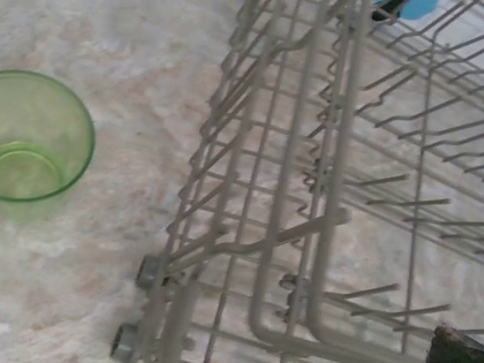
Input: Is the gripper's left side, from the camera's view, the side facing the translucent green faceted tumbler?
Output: Yes
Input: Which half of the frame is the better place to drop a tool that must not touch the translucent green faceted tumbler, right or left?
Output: Right
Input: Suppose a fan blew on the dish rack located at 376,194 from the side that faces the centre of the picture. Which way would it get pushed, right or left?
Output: Right
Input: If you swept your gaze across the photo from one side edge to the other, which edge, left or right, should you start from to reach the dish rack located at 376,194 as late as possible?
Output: Left
